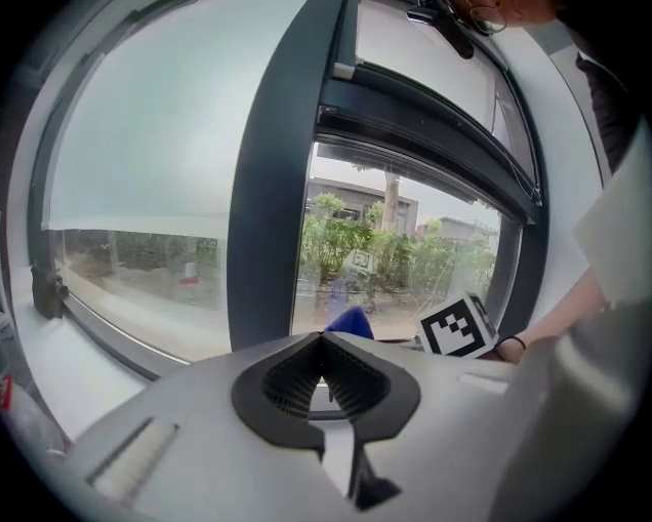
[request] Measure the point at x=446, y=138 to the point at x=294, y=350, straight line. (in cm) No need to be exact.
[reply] 38 centimetres
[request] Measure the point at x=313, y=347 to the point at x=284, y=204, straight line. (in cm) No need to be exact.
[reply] 13 centimetres
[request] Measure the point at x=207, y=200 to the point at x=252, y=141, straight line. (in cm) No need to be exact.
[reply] 19 centimetres
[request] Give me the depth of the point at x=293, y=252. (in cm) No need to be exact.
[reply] 16 centimetres
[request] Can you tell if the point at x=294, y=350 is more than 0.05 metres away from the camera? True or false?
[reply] true
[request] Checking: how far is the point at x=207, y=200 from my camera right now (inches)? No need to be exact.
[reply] 9 inches
